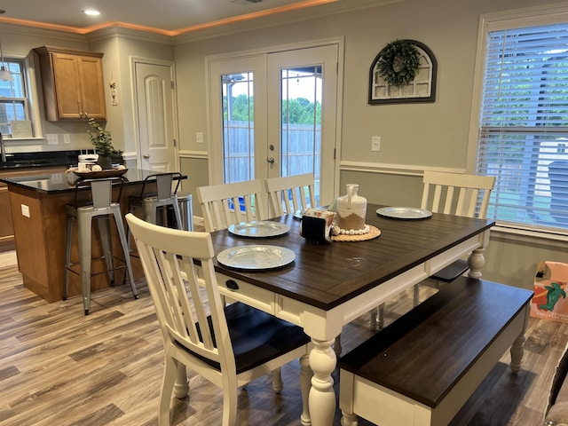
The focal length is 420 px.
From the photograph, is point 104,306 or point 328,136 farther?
point 328,136

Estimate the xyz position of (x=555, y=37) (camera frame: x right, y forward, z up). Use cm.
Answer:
(183, 287, 118)

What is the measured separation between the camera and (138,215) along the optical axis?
3506 millimetres

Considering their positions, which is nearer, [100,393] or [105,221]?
[100,393]

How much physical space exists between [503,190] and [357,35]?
1808 millimetres

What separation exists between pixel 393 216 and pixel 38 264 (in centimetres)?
260

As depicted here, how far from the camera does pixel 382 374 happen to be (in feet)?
4.89

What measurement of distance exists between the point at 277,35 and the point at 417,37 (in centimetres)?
153

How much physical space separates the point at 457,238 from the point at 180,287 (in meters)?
1.32

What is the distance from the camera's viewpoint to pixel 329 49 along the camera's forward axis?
3.94 meters

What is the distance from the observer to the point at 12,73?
4.98 m

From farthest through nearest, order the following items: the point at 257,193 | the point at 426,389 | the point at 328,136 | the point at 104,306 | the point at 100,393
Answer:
the point at 328,136, the point at 104,306, the point at 257,193, the point at 100,393, the point at 426,389

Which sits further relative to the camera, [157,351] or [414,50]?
[414,50]

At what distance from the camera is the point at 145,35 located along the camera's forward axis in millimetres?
5043

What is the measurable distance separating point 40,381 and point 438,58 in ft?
11.3

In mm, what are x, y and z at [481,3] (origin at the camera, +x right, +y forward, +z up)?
(1440, 3094, 1531)

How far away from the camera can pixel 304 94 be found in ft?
13.9

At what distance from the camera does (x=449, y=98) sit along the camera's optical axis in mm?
3336

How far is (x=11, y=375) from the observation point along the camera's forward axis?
2.28 m

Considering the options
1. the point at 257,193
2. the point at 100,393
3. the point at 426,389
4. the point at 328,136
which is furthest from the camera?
the point at 328,136

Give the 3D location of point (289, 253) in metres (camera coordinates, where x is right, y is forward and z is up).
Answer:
(0.02, 1.72, -0.16)

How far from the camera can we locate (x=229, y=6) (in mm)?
4105

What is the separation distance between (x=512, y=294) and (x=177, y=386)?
178 cm
